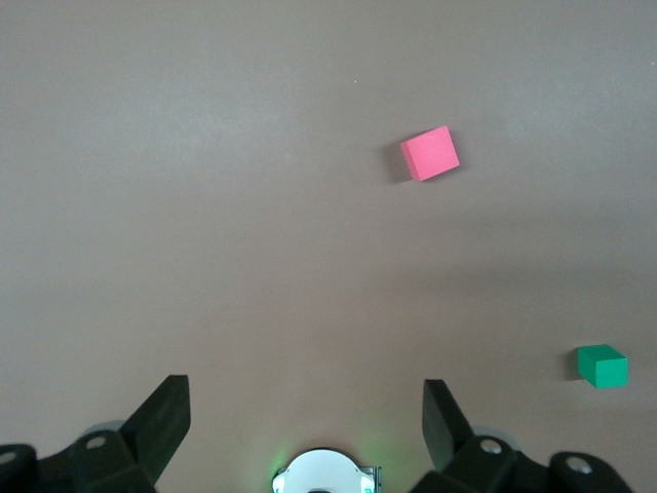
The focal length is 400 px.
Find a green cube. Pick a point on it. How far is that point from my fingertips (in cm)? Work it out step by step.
Where the fingertips would meet: pixel (306, 401), depth ≈ 16.4 cm
Green cube: pixel (601, 364), depth ≈ 62.8 cm
Forward = object depth − fingertip depth = 62.8 − 16.4 = 46.4 cm
Right of the fingertips ≈ 43.9 cm
Down from the fingertips ≈ 11.8 cm
Distance = √(forward² + right² + down²) = √(46.4² + 43.9² + 11.8²) = 65.0 cm
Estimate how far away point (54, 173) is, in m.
0.634
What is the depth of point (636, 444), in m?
0.714
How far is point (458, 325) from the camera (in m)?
0.673
